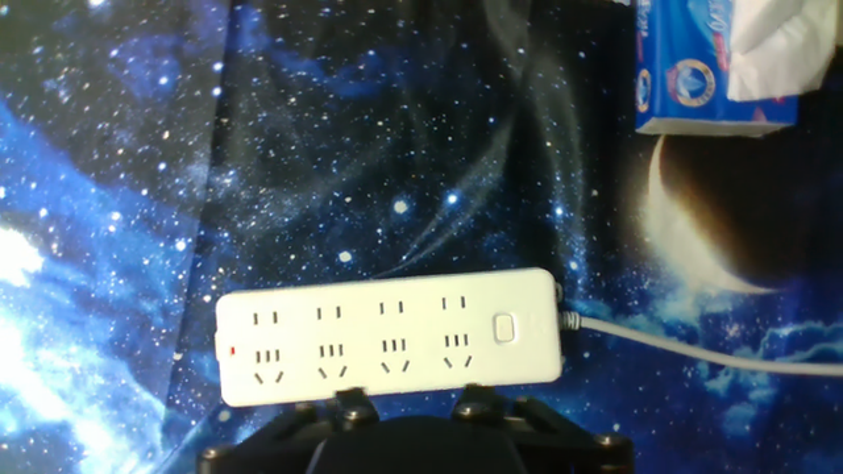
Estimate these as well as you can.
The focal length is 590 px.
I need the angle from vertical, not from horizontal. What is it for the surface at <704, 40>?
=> 89 deg
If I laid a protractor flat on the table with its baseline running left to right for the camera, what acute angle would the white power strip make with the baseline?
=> 4 deg
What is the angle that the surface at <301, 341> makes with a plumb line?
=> 88 deg
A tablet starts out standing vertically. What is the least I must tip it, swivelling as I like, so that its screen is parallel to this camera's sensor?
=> 89 deg
